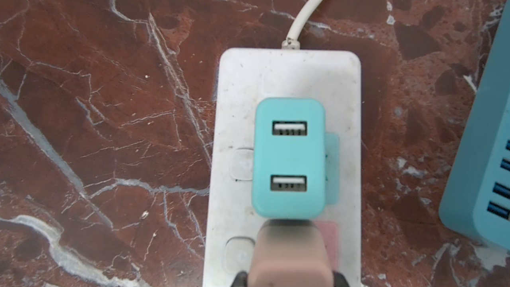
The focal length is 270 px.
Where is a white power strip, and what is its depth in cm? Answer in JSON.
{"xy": [286, 81], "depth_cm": 14.6}
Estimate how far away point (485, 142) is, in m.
0.145
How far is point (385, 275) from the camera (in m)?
0.159
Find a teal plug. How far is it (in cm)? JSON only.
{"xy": [288, 159], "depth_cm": 9.4}
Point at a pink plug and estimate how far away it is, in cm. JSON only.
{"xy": [288, 275], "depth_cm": 8.0}
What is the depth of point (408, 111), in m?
0.173
